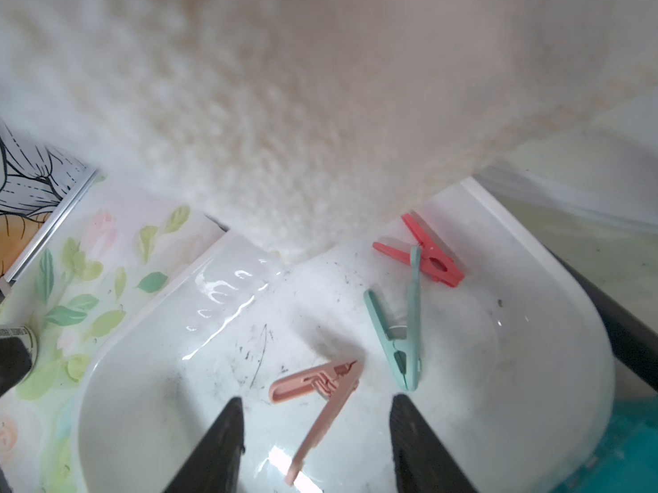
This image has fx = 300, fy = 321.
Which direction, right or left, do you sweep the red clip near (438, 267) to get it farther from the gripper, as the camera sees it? right
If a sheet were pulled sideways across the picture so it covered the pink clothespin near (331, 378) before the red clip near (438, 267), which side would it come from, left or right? left
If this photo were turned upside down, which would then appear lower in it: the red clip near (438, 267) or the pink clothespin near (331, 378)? the red clip
